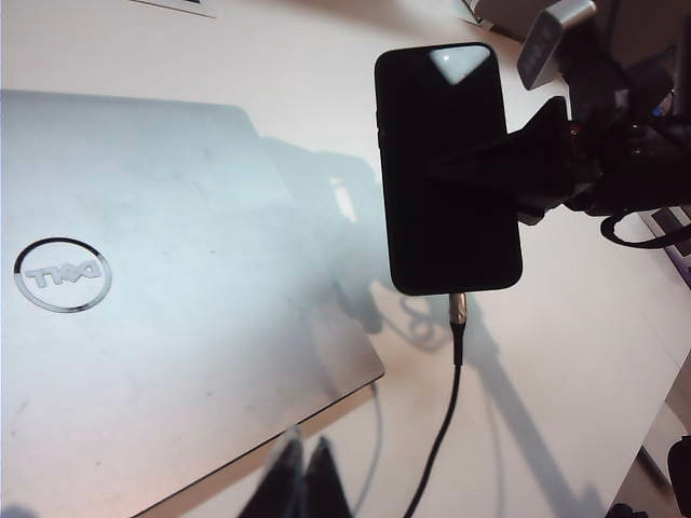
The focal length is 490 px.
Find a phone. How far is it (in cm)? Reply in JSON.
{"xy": [451, 231], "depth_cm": 30.2}
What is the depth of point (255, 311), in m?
0.287
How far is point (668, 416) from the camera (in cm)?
216.5
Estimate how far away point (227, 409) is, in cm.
24.7
